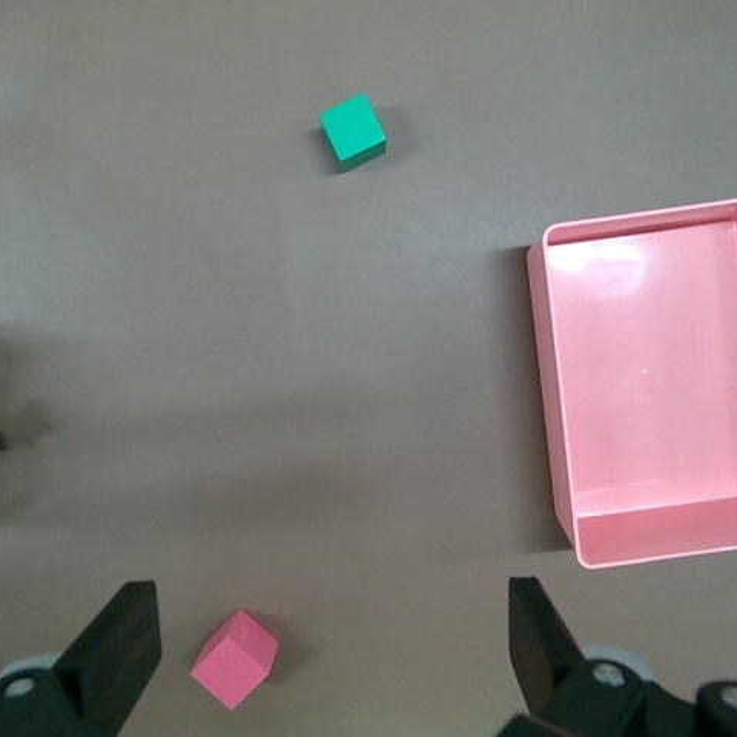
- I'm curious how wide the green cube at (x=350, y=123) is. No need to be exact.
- 5 cm.
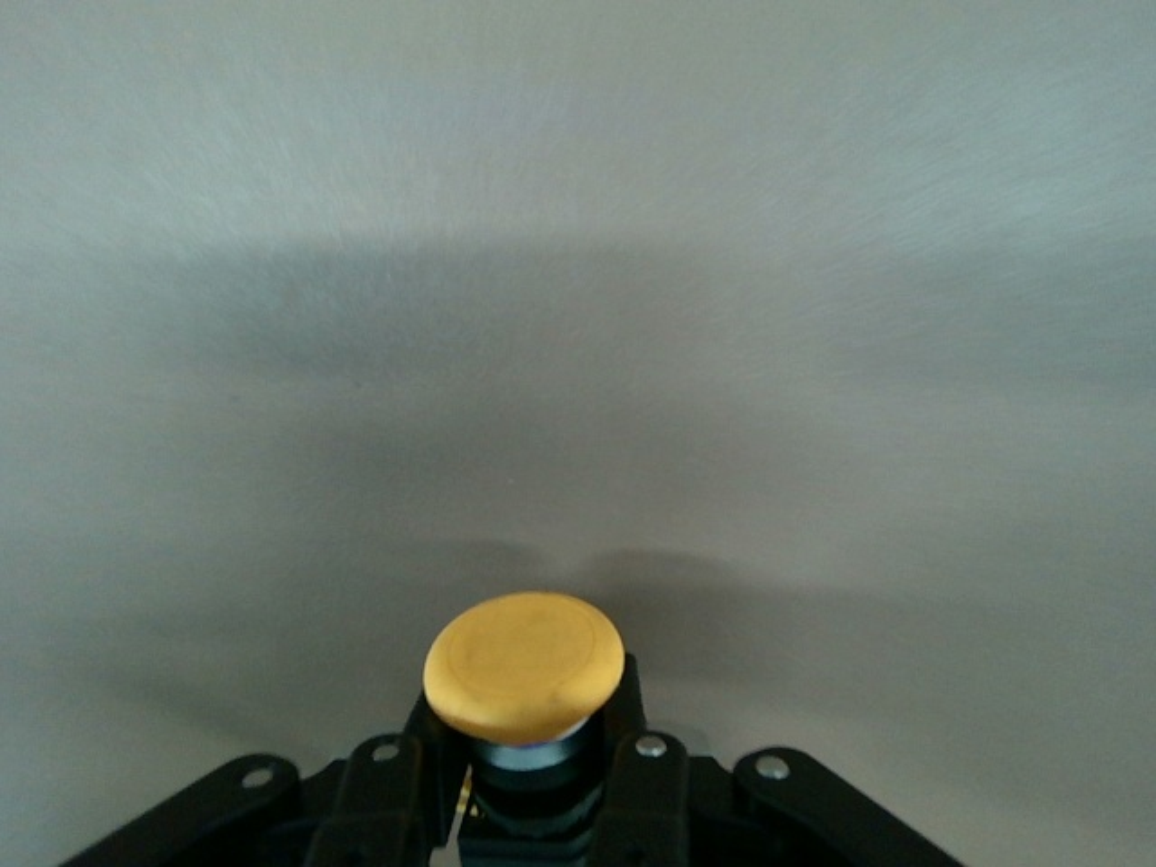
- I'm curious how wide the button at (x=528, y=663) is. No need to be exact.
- 4 cm.
